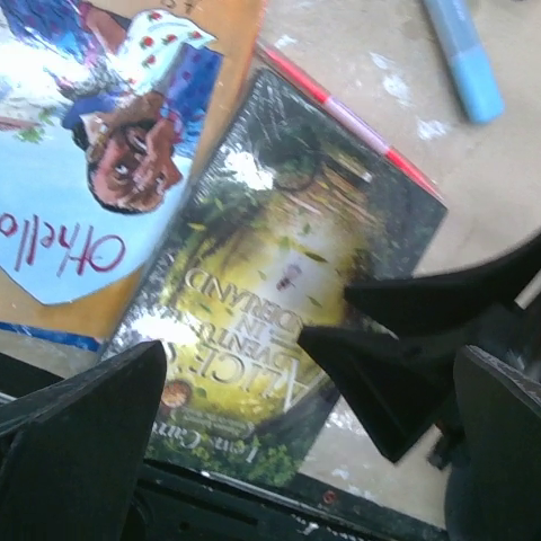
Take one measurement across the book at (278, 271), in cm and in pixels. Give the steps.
True size ≈ 21.6 cm
Opposite edges: (172, 461), (355, 136)
Size in pixels = √((355 − 172)² + (461 − 136)²) = 373 px
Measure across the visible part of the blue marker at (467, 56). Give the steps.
True size ≈ 2.4 cm
Opposite edges: (448, 64), (484, 50)
Size in pixels = √((484 − 448)² + (64 − 50)²) = 39 px
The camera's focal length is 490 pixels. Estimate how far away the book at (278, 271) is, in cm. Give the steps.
Distance from the camera = focal length × true size ÷ size in pixels = 490 × 21.6 ÷ 373 = 28.4 cm
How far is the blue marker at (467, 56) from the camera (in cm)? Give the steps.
Distance from the camera = focal length × true size ÷ size in pixels = 490 × 2.4 ÷ 39 = 30.2 cm
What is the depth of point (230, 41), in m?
0.246
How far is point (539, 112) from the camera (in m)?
0.341
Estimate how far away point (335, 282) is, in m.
0.298
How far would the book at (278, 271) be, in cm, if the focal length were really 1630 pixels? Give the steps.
Distance from the camera = focal length × true size ÷ size in pixels = 1630 × 21.6 ÷ 373 = 94.4 cm
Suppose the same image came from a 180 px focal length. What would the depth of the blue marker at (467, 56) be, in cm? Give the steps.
Distance from the camera = focal length × true size ÷ size in pixels = 180 × 2.4 ÷ 39 = 11.1 cm
